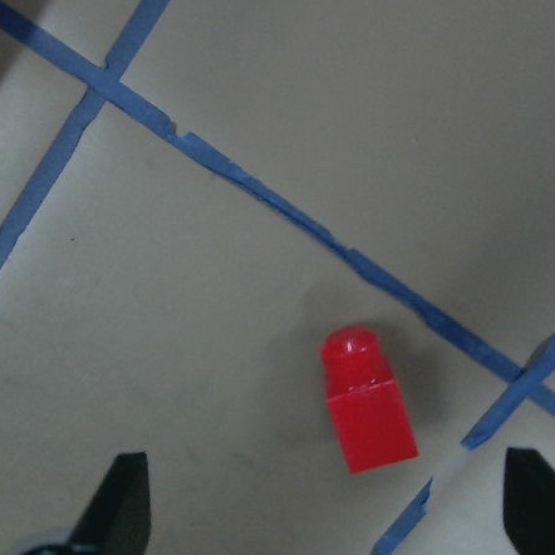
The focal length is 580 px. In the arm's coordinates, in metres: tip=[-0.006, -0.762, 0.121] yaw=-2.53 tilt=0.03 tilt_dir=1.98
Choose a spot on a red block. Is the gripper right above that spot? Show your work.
Red block: at (366, 401)
Where the gripper would land: (307, 342)
Gap right in the picture ≈ 0.022 m
Gap up in the picture ≈ -0.017 m
Picture right, in the arm's axes = (cos(yaw), sin(yaw)) = (cos(-2.53), sin(-2.53)) = (-0.819, -0.574)
Picture up, in the arm's axes = (-sin(yaw), cos(yaw)) = (0.574, -0.819)
Move = gap right × picture right + gap up × picture up = 0.022 × (-0.819, -0.574) + (-0.017) × (0.574, -0.819) = (-0.028, 0.001) m
Target = tip + move = (-0.006, -0.762) + (-0.028, 0.001) = (-0.034, -0.761) m
Distance to move = √((-0.028)² + 0.001²) = 0.028 m
Lined up (within 0.02 m)? 0.028 ≥ 0.02, so no
